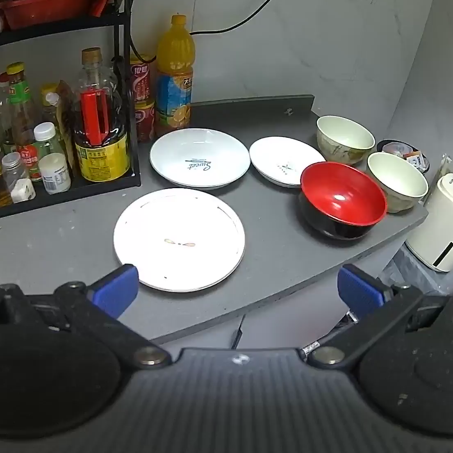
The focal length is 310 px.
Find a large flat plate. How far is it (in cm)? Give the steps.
Location: (179, 239)
Edge pixels: (113, 240), (245, 240)
Span in the image = 245 - 113 = 132 px
Real span ≈ 20.0 cm
Distance = focal length × real span / span in the image = 310 × 20.0 / 132 = 47.0 cm
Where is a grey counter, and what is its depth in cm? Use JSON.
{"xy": [58, 240], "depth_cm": 44.3}
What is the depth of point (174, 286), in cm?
39.4
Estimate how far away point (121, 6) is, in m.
0.375
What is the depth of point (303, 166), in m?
0.677
